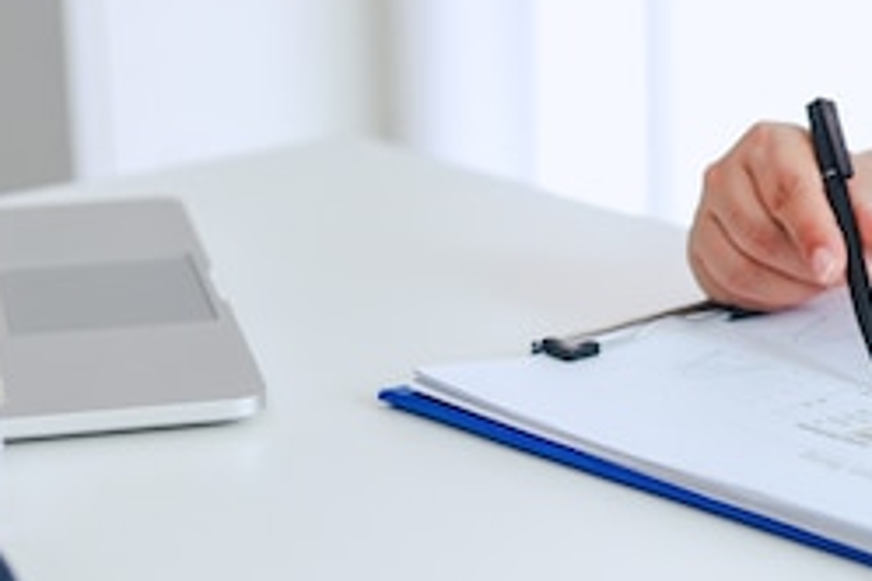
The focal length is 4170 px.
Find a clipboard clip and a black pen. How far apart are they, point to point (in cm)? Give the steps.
Clipboard clip: pixel (621, 330), depth ≈ 169.0 cm
Black pen: pixel (845, 218), depth ≈ 168.4 cm
Offset across the image ≈ 10.1 cm
Depth offset = 169.0 - 168.4 = 0.6 cm
Straight-line distance = √(offset across the image² + depth offset²) = √(10.1² + 0.6²) = 10.1 cm
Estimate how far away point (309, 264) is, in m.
1.850
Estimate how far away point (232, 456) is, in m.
1.577
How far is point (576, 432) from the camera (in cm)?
156.8
